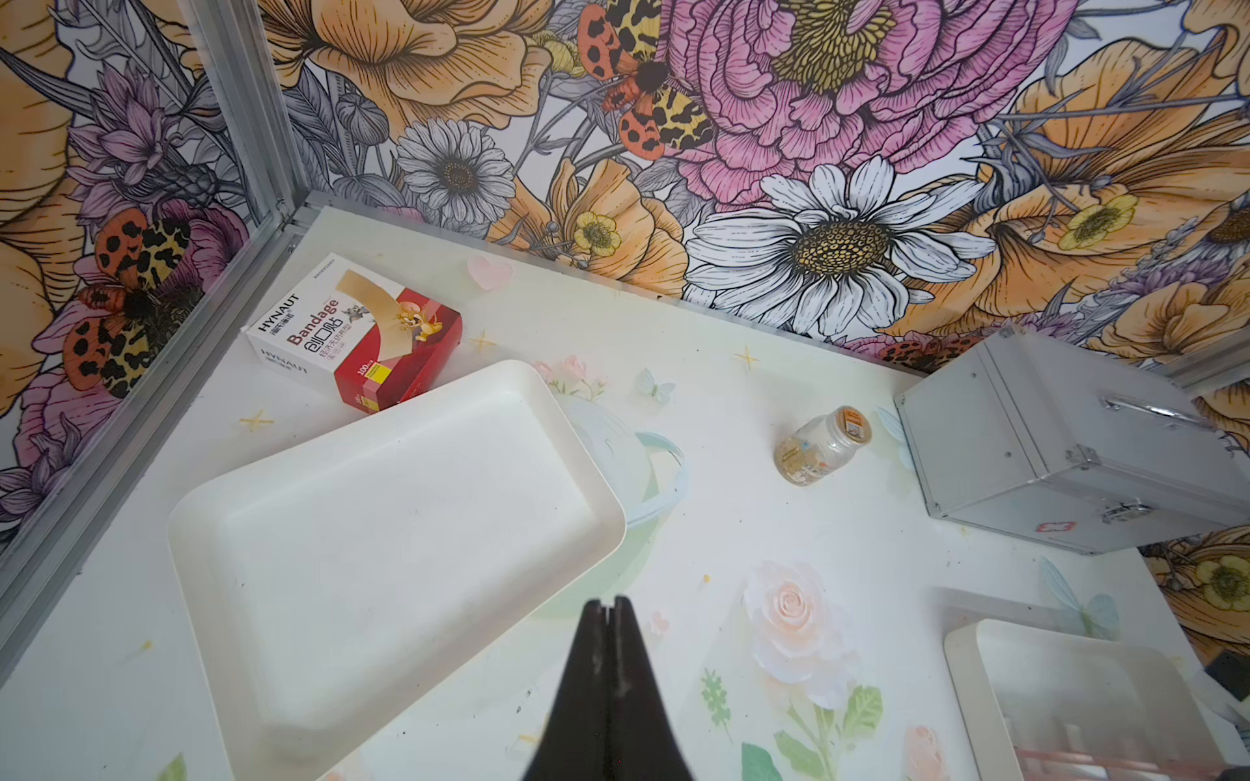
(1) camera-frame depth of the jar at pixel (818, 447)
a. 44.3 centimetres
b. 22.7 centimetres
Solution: a
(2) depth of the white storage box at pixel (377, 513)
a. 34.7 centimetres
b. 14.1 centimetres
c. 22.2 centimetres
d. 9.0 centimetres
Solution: a
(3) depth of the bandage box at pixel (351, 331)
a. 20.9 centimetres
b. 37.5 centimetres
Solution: b
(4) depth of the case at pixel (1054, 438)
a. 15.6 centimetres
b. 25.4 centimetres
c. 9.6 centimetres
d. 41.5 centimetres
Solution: d
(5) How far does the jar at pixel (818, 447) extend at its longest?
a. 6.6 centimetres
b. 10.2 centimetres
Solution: b
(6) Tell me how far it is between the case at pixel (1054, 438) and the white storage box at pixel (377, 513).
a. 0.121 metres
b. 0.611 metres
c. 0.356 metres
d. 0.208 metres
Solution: b
